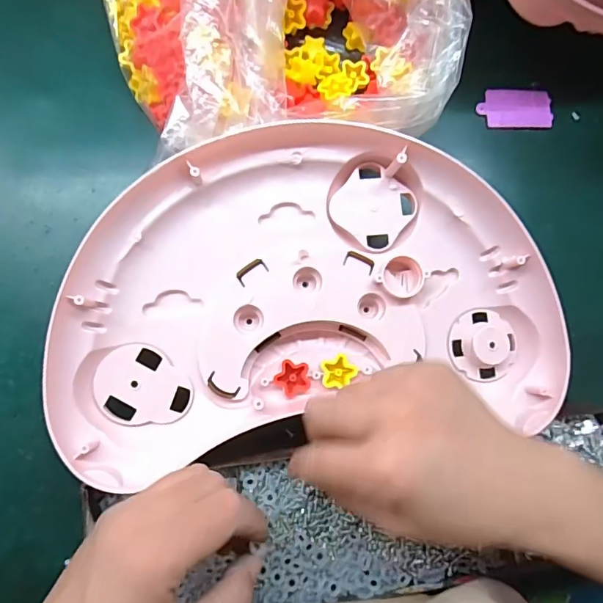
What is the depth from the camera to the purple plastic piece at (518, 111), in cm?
40.9
